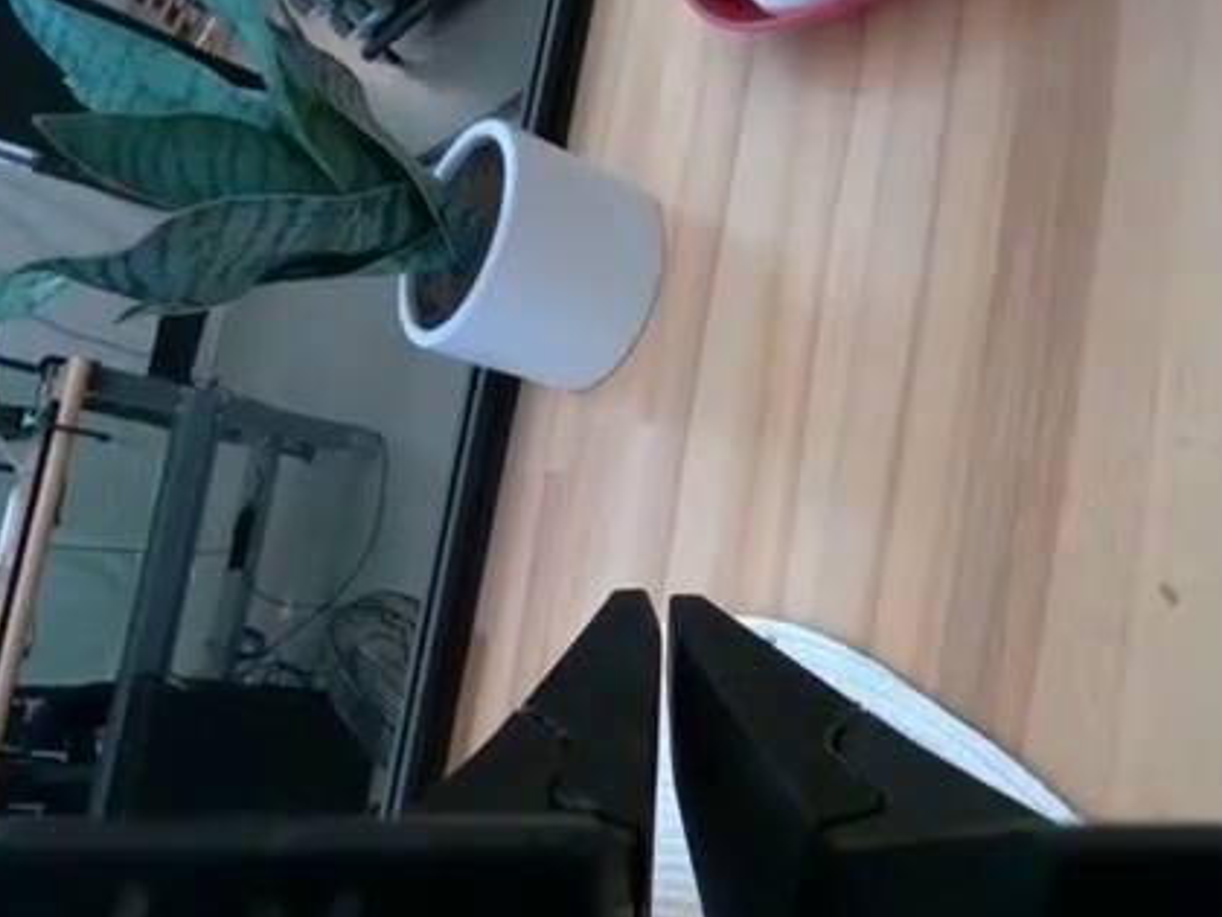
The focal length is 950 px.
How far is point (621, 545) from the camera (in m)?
0.367
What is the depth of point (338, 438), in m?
2.780
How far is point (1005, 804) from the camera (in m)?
0.061
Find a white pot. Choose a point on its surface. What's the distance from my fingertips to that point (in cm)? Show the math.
Where the fingertips would meet: pixel (662, 646), depth ≈ 11.0 cm
White pot: pixel (545, 324), depth ≈ 37.0 cm
Forward = object depth − fingertip depth = 37.0 − 11.0 = 26.0 cm
Right of the fingertips ≈ -2.2 cm
Down from the fingertips ≈ -8.0 cm
Distance = √(forward² + right² + down²) = √(26.0² + (-2.2)² + (-8.0)²) = 27.3 cm
